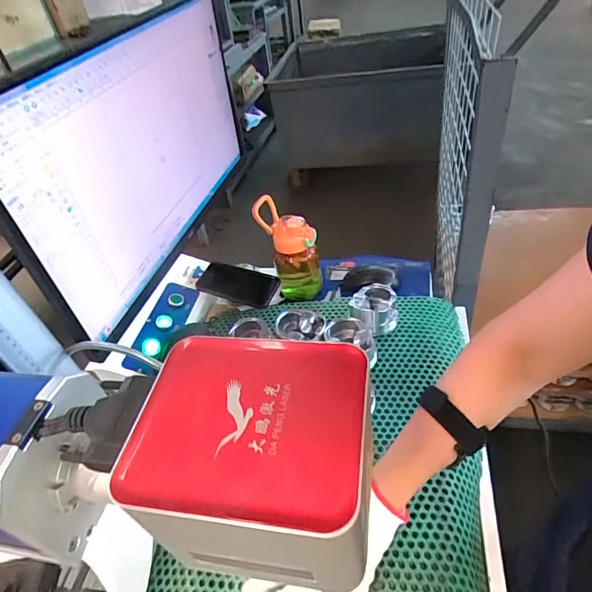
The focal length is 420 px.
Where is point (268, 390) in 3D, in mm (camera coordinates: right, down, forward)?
(-14, 51, 227)

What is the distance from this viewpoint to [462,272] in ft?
2.853

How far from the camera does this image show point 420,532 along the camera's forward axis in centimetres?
49.7

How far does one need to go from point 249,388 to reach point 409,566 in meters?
0.384

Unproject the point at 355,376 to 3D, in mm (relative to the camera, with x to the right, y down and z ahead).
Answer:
(33, 44, 233)

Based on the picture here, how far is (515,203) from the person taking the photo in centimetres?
228.0

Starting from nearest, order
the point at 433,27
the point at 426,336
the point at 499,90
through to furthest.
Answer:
the point at 499,90 → the point at 426,336 → the point at 433,27

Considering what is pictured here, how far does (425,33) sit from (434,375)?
93.73 inches

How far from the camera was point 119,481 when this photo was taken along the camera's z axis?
0.198 metres

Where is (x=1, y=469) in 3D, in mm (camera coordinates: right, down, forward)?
(-164, 97, 237)

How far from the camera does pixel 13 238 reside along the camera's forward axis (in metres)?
0.371

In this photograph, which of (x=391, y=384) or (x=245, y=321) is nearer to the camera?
(x=391, y=384)

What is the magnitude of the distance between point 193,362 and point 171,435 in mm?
45

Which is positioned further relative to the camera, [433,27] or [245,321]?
[433,27]

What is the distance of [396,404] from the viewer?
2.068 feet

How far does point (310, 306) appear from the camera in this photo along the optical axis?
2.729 feet

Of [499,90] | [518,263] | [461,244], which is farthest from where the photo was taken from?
[518,263]

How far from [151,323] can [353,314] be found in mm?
376

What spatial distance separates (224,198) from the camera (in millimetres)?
2595

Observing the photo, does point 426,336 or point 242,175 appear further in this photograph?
point 242,175

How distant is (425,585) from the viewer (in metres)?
0.461

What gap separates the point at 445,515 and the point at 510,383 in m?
0.231

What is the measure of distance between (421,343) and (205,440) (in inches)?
22.05
